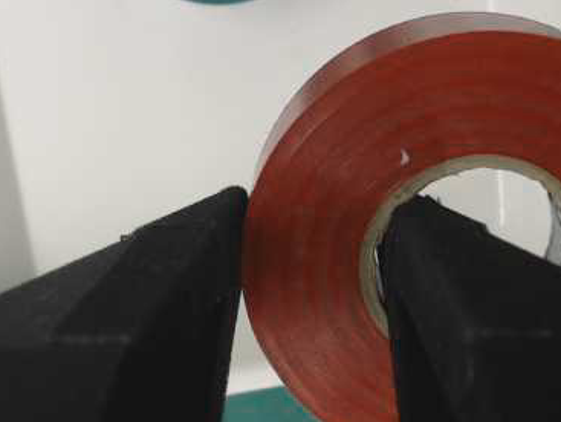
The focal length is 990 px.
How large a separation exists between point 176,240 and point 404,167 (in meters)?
0.036

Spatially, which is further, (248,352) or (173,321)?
(248,352)

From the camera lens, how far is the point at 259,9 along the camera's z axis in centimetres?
30.9

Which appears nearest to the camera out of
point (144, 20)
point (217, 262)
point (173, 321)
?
point (173, 321)

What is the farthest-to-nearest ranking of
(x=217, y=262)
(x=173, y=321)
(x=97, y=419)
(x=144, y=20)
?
(x=144, y=20) → (x=217, y=262) → (x=173, y=321) → (x=97, y=419)

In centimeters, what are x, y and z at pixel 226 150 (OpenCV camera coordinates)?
(-1.7, -1.9, 32.0)

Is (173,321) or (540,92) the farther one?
(540,92)

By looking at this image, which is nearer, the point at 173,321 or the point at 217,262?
the point at 173,321

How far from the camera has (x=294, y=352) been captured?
0.150 meters

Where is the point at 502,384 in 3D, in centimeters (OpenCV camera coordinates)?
(1.9, 1.4, 8.3)

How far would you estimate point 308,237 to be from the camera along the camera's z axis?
144mm

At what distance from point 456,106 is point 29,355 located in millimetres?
73

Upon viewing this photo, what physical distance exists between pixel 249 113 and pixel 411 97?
0.602ft

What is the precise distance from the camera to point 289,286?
0.147 m

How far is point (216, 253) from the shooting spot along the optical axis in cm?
13.2

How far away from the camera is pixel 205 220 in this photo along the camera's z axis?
0.443 ft

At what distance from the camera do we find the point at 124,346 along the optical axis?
0.299 feet

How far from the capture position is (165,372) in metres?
0.103

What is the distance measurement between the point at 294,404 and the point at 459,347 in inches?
10.08

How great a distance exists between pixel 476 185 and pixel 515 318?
248mm

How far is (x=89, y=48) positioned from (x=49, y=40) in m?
0.012

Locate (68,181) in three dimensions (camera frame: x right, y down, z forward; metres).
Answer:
(-0.067, -0.009, 0.317)

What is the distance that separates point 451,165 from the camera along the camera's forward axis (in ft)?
0.461
